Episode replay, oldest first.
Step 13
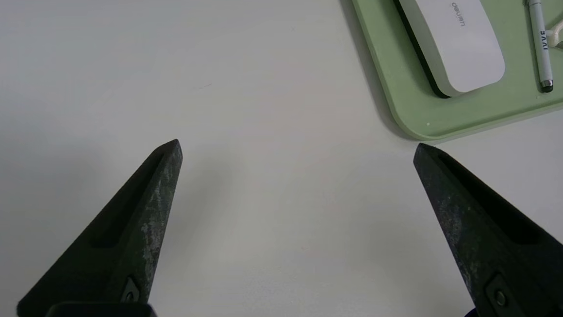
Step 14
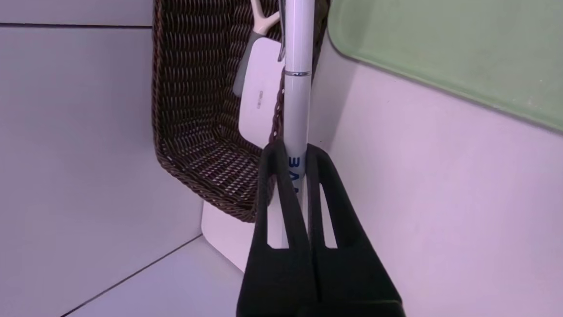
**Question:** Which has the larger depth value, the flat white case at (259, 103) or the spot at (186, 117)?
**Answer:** the spot at (186, 117)

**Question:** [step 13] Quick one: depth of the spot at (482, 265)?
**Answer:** around 9 centimeters

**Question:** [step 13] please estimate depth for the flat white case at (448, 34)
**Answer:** around 27 centimeters

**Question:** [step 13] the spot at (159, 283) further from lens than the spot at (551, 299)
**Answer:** yep

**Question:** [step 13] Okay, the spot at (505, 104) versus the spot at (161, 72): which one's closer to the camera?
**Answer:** the spot at (161, 72)

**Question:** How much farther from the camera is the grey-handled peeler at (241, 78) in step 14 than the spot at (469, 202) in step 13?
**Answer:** 29 centimeters

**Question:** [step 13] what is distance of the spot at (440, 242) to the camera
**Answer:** around 27 centimeters

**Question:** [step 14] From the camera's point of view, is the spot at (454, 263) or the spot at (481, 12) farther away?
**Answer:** the spot at (454, 263)

